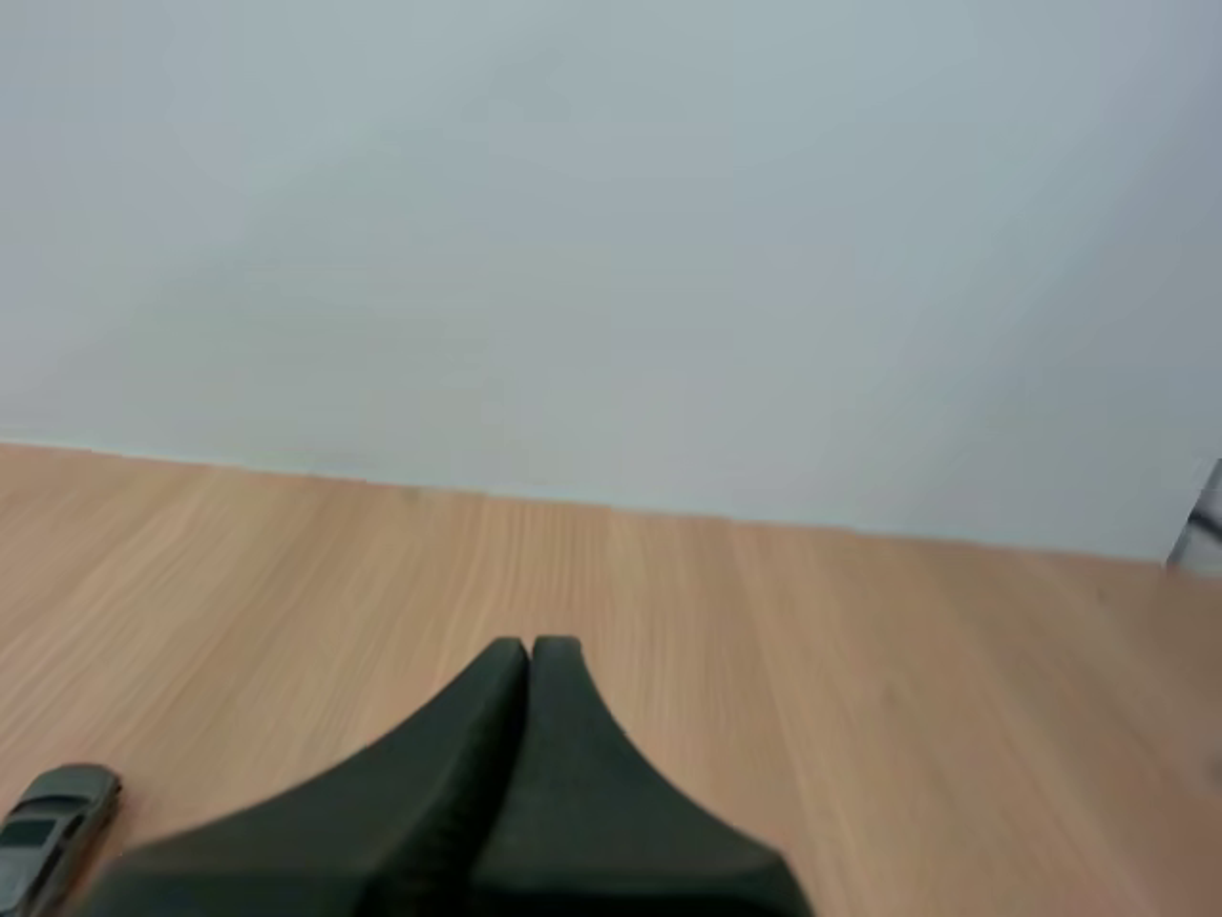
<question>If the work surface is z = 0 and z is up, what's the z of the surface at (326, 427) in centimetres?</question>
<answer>3.6</answer>
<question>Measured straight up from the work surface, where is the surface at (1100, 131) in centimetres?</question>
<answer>26.7</answer>
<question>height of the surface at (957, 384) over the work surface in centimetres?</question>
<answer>11.4</answer>
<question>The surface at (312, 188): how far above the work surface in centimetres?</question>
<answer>18.5</answer>
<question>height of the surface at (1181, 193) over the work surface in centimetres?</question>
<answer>24.1</answer>
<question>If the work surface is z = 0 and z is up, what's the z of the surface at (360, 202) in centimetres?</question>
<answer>18.1</answer>
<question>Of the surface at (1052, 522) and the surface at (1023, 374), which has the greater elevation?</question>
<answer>surface at (1023, 374)</answer>
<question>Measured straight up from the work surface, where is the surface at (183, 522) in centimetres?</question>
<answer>0.0</answer>
